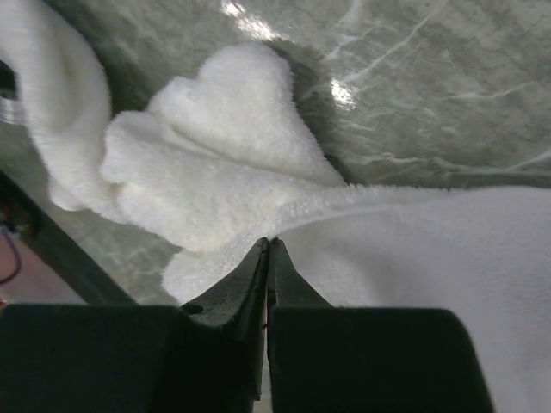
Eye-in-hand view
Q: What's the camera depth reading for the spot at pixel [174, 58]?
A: 22.4 centimeters
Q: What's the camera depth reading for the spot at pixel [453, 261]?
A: 17.7 centimeters
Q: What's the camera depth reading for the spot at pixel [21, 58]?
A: 19.9 centimeters
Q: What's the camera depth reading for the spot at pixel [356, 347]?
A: 3.1 centimeters
